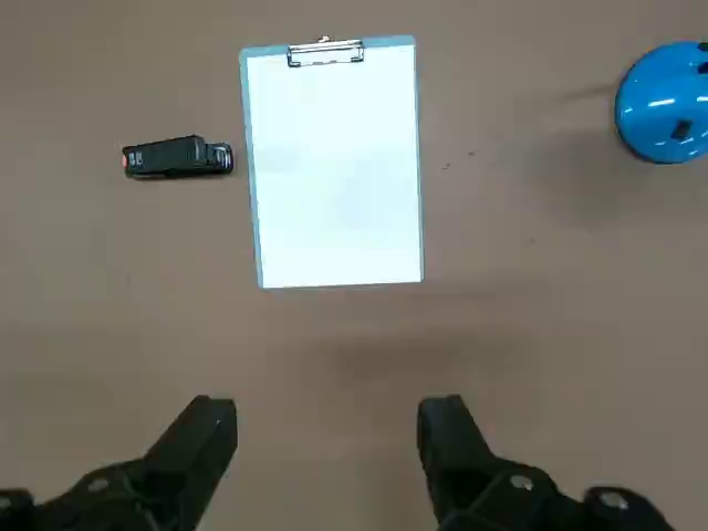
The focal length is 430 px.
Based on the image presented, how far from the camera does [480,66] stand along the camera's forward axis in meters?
0.527

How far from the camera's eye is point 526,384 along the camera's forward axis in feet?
1.904

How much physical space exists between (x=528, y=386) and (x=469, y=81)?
0.408 metres

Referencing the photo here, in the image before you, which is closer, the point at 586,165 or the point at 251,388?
the point at 586,165

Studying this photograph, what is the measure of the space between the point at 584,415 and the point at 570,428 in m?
0.027

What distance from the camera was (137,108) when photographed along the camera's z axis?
560 mm

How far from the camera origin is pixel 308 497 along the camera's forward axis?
0.624 metres

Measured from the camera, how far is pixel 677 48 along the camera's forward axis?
0.500m

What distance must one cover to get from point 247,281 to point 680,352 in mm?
588

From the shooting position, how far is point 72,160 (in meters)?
0.575

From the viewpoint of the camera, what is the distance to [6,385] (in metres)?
0.628

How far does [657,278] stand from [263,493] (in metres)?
0.623

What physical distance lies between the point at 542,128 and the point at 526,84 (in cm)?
5.8

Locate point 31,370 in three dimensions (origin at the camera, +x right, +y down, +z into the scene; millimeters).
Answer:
(-478, 147, 622)

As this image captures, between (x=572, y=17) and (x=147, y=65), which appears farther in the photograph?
(x=147, y=65)

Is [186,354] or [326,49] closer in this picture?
[326,49]

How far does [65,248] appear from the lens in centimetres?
59.3

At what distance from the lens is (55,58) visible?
0.557m

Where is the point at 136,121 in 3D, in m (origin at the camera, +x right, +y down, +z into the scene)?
(-0.292, -0.197, 0.562)

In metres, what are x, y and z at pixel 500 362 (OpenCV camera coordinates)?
(0.194, 0.125, 0.578)

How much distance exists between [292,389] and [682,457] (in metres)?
0.544
